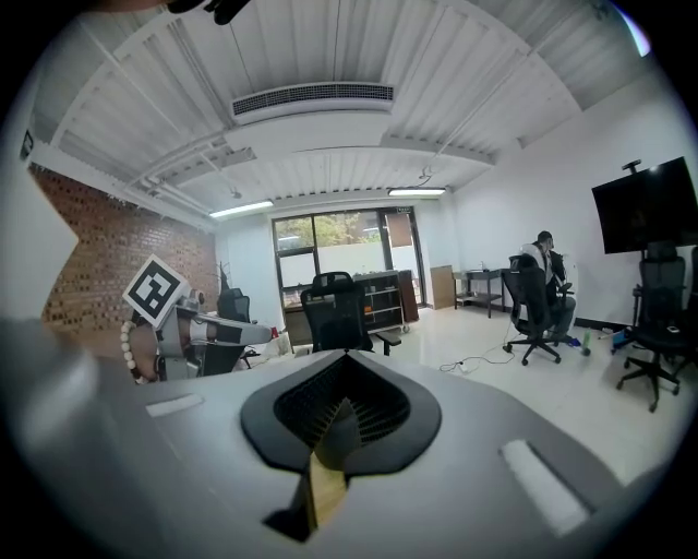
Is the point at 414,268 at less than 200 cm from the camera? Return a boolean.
false
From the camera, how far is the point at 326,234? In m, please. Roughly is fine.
about 3.85 m
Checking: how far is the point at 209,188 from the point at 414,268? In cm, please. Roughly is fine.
about 471 cm
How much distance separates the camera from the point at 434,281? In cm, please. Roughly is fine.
about 365 cm
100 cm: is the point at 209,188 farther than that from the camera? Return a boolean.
true
